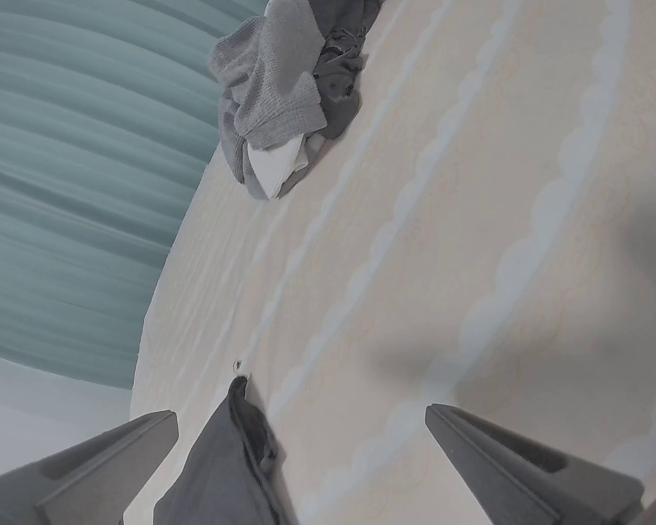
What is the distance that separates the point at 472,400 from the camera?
3.76 inches

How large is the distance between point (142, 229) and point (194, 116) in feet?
2.364

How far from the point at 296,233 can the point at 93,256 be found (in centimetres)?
178.3

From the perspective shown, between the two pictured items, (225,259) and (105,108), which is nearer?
(225,259)

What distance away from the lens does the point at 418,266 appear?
139 millimetres

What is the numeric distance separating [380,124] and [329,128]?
0.183ft

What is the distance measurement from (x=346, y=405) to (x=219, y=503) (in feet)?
0.540

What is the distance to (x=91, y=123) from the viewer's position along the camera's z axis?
0.978 metres

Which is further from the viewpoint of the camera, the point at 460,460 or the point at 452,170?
the point at 452,170

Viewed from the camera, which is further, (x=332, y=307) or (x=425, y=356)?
(x=332, y=307)

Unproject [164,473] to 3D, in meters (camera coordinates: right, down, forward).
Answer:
(-0.281, 0.374, 0.346)

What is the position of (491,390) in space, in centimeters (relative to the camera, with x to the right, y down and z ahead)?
(6.4, 4.8, 9.1)

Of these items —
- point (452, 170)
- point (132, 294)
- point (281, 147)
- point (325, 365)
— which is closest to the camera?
point (452, 170)

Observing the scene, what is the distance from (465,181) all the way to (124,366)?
8.703 ft

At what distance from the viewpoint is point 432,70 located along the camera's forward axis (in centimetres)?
17.4

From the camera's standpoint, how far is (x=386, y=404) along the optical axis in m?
0.124

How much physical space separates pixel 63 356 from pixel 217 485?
2533mm

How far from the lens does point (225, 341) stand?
0.296m

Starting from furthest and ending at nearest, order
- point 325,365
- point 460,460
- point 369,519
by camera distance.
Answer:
point 325,365, point 369,519, point 460,460

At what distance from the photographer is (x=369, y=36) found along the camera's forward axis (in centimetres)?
27.2

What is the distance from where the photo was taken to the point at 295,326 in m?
0.203

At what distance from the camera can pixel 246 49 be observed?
9.61 inches

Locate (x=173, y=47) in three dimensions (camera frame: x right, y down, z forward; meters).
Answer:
(-0.704, -1.048, 0.980)
